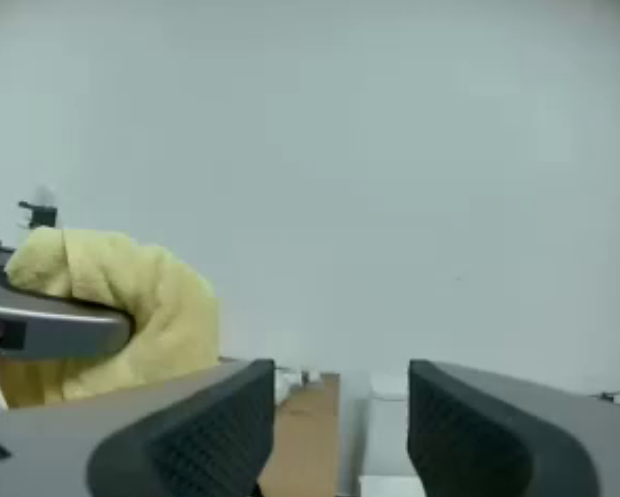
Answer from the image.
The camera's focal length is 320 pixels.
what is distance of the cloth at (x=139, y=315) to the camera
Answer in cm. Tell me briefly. 18.7 cm or so.
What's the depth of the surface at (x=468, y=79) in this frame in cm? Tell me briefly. The depth is 105.2 cm.
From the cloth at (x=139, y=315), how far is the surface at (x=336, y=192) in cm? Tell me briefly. Somewhere around 100.2 cm.
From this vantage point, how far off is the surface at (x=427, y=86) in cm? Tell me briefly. It's about 107.3 cm away.
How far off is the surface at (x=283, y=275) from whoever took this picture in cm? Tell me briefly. 117.9 cm, roughly.
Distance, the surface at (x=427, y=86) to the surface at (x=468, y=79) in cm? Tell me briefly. 17.4 cm
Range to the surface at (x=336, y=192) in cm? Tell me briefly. Somewhere near 113.8 cm.
